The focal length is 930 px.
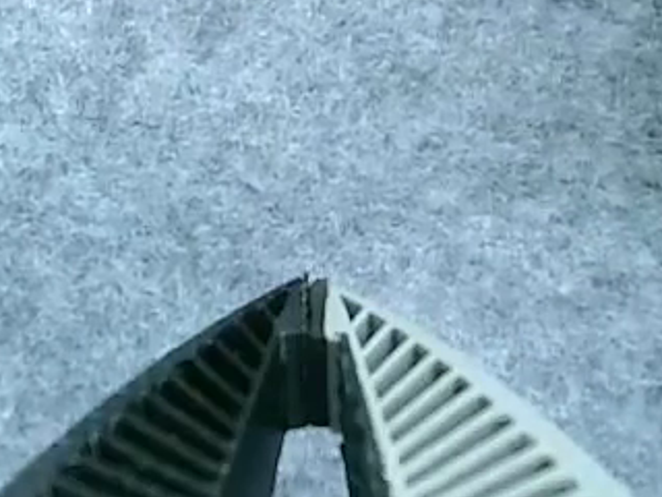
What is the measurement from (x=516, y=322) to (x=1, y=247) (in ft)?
0.268

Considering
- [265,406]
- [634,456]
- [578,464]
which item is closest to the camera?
[578,464]

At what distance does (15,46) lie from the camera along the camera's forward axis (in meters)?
0.156

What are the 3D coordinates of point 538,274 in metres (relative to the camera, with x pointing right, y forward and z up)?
(0.032, 0.145, -0.004)

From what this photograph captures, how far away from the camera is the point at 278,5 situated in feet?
0.506

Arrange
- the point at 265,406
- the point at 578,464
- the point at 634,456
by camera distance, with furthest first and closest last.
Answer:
the point at 634,456 > the point at 265,406 > the point at 578,464

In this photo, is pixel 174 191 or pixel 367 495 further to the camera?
pixel 174 191

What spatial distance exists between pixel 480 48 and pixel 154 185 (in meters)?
0.058

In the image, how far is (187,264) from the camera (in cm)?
14.7

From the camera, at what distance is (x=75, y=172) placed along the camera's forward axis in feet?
0.496

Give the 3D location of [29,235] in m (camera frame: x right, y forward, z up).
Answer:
(-0.048, 0.150, 0.002)

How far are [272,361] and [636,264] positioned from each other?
63 mm

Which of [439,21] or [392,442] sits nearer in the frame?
[392,442]

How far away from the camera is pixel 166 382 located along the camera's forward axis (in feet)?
0.347

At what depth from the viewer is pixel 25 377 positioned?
147 mm

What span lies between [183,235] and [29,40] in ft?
0.142

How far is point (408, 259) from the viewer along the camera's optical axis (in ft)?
0.479

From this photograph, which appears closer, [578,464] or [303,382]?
[578,464]

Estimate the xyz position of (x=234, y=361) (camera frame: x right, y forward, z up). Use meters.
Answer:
(-0.011, 0.111, -0.013)

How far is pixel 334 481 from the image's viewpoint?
0.465ft

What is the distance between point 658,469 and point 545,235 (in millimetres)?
38

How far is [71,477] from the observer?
0.302 feet
